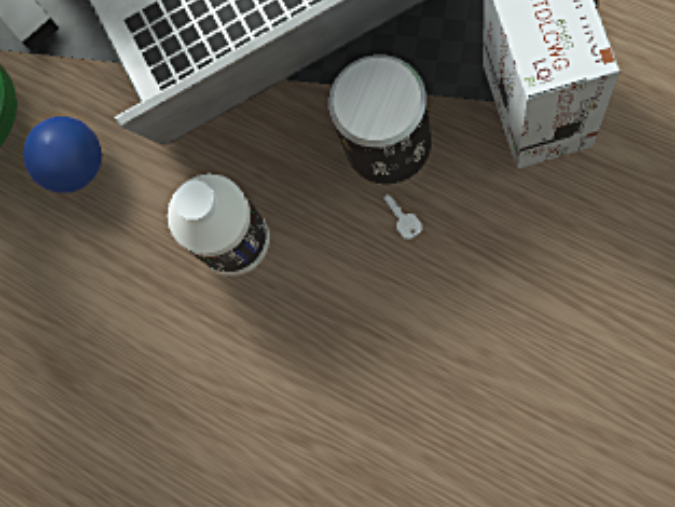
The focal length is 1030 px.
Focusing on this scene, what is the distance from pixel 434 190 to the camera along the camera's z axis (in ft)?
2.85

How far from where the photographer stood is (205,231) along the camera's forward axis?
2.540 feet

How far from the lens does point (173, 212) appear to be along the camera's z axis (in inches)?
30.99

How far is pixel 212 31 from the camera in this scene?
2.995ft

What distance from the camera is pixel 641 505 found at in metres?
0.80
